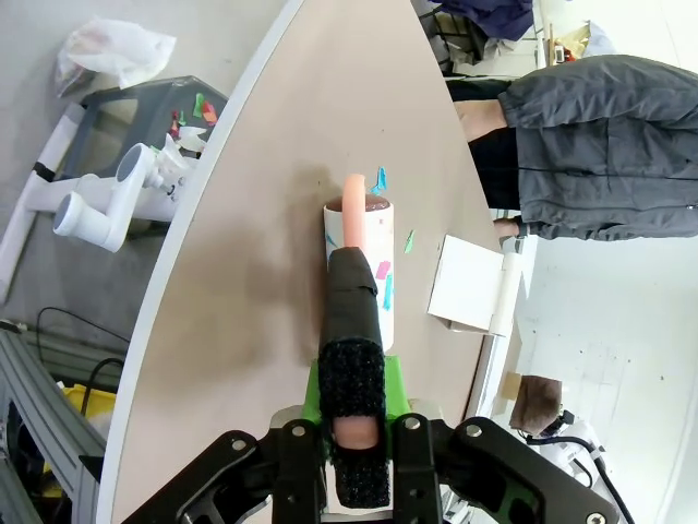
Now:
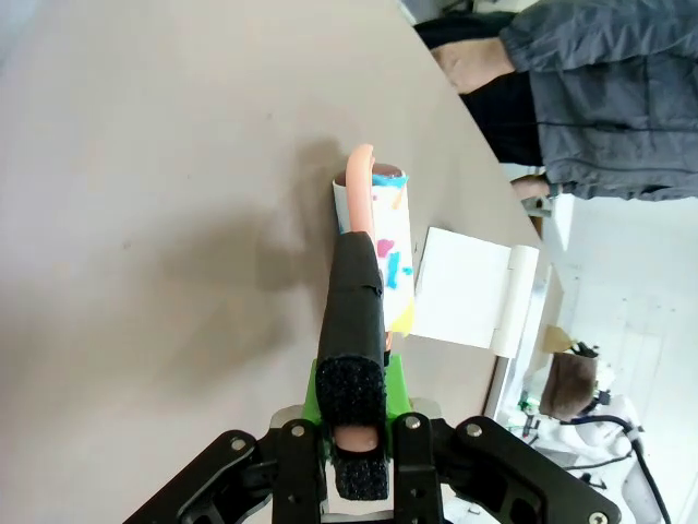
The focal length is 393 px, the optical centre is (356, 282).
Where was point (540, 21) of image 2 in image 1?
[530, 89]
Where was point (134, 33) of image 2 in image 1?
[335, 56]
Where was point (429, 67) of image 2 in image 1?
[454, 117]
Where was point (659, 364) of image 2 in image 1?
[615, 411]
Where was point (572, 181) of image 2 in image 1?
[540, 222]
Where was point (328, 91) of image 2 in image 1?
[407, 122]
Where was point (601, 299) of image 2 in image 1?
[558, 350]
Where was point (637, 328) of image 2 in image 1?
[593, 377]
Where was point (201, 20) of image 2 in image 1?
[361, 60]
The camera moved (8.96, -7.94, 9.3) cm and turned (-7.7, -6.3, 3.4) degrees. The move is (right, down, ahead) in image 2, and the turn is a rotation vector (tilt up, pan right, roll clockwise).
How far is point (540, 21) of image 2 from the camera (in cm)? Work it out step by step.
Same point in image 1: (530, 89)
Lens distortion: too large to triangulate
Depth ≈ 40.6 cm
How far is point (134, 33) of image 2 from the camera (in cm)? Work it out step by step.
Same point in image 1: (335, 56)
Lens distortion: too large to triangulate
Depth ≈ 11.8 cm
